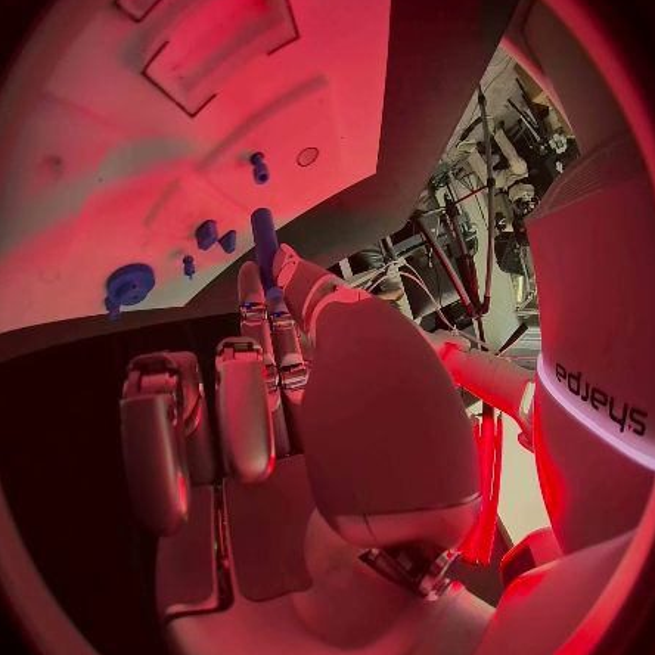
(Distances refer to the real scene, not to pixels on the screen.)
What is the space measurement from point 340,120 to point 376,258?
58.66 inches

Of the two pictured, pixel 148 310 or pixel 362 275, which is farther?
pixel 362 275

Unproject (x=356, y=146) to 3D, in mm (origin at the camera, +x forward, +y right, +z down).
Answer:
(184, 32, -159)

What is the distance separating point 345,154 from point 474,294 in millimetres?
637

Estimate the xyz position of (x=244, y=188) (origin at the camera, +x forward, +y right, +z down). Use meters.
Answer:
(0.161, -0.078, -0.106)

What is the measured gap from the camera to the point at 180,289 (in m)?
0.269

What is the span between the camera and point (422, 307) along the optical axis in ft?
4.693

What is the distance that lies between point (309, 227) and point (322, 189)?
0.102 metres

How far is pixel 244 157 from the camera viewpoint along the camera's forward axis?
12.9 cm

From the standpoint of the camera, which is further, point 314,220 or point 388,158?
point 314,220

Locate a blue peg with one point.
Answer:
(264,232)

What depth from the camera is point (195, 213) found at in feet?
0.495

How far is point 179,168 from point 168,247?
91 millimetres

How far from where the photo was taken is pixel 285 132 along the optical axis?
0.127m

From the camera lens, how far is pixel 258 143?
12.5cm

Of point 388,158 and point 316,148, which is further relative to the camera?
point 388,158

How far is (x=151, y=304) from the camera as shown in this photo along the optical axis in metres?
0.242

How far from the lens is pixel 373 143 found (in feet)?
0.624
